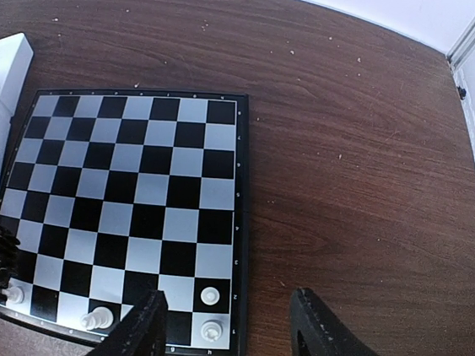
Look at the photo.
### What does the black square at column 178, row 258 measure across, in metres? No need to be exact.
0.03 m

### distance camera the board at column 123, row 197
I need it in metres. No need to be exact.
0.26 m

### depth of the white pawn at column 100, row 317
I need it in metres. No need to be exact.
0.21 m

